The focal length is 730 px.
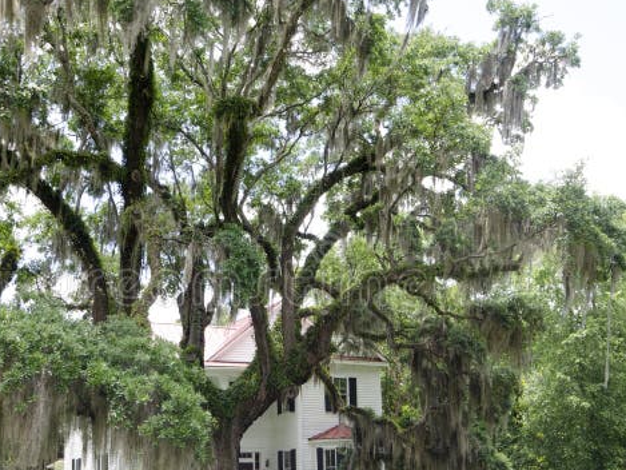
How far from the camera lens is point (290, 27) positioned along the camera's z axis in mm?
14702

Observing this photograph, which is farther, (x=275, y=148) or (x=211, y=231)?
(x=275, y=148)

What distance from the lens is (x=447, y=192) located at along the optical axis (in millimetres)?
15688

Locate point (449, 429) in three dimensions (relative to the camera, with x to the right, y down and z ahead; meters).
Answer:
(3.71, 5.34, 20.23)

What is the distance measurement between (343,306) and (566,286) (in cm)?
461

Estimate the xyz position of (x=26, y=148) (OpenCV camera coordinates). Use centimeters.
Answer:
(-567, -171, 1405)

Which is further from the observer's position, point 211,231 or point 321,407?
point 321,407

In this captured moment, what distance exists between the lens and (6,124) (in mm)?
13350

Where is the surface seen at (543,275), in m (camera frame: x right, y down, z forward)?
(7.62, 1.38, 25.03)

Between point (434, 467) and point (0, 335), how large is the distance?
14.1 metres

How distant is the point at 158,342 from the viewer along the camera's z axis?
12.9 m

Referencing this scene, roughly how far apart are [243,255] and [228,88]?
542 centimetres

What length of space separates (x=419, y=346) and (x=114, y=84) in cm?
979

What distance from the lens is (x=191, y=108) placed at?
17319 mm

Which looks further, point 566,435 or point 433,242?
point 566,435

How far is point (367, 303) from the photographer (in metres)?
16.4

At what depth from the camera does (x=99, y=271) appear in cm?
1530

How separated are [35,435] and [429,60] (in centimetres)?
1077

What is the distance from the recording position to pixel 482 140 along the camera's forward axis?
14338mm

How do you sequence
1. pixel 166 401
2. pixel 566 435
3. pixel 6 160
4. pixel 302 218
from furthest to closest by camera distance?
pixel 566 435 → pixel 302 218 → pixel 6 160 → pixel 166 401

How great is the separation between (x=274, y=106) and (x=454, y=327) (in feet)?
23.4

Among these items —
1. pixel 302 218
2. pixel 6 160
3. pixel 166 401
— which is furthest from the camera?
pixel 302 218

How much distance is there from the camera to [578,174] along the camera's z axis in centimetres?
1470
